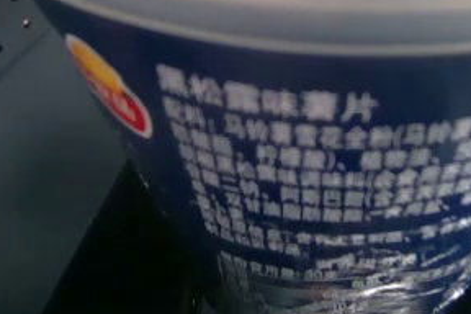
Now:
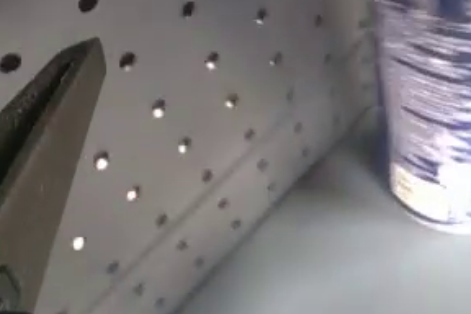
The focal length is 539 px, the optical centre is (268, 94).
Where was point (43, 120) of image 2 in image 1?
on the gripper
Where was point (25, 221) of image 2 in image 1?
on the gripper
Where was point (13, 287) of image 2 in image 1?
on the gripper
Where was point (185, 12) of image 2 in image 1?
out of view
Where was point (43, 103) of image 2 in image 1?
on the gripper
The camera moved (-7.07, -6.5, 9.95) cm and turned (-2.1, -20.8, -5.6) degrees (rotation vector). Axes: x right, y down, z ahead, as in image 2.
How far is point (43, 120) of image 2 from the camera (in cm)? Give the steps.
Same point in image 1: it moves with the camera, so can't triangulate
Estimated depth ≈ 9.7 cm
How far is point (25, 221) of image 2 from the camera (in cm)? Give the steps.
Same point in image 1: it moves with the camera, so can't triangulate
Estimated depth ≈ 8.8 cm
